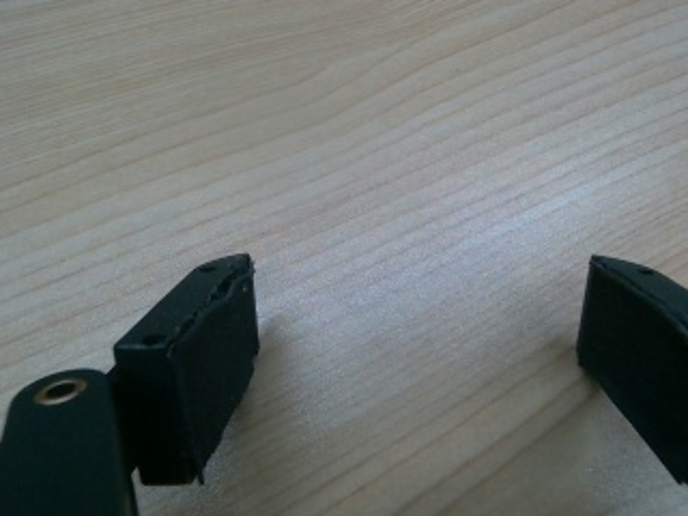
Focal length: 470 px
How far does the camera sit from the spot at pixel x=170, y=179? (in millimetres)
~132 millimeters
How far into the scene is the spot at pixel x=181, y=252, counting from the camera? (in millimetres)
~121 millimeters
Find the distance between the spot at pixel x=684, y=24 and the camera. (in millimetres)
~155 millimeters
What's the length of the vector from the spot at pixel x=1, y=342 to the spot at pixel x=170, y=179? (in millimetres)
~56 millimeters
